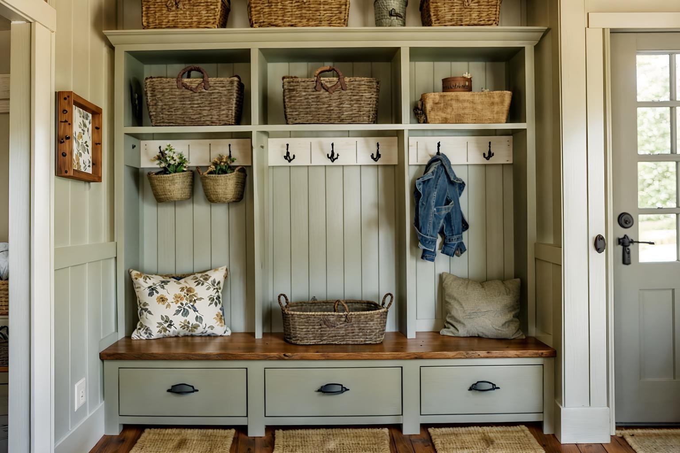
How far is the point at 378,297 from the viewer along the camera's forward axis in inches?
117

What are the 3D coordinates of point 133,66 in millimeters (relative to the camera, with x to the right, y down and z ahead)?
(-1125, -874, 2809)

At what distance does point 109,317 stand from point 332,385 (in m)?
1.21

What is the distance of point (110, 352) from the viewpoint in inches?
98.2

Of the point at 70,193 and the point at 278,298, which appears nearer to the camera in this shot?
the point at 70,193

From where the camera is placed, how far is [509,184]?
2955mm

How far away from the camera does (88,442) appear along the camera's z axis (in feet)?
7.77

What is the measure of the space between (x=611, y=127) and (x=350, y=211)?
139cm

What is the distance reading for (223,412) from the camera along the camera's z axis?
8.25ft

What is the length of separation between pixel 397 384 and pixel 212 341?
979 millimetres

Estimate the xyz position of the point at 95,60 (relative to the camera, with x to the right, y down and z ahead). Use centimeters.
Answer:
(-121, -82, 255)

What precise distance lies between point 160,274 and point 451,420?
1.77 metres

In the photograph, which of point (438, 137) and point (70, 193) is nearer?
point (70, 193)

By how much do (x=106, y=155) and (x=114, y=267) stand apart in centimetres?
58

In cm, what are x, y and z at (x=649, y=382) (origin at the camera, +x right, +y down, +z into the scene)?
(154, 78, 255)

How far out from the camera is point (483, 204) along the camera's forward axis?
9.70 feet

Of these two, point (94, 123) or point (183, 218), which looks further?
point (183, 218)

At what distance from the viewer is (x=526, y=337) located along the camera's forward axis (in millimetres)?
2744

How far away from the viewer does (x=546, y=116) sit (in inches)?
103

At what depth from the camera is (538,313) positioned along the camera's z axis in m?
2.72

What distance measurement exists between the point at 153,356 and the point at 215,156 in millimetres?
1123
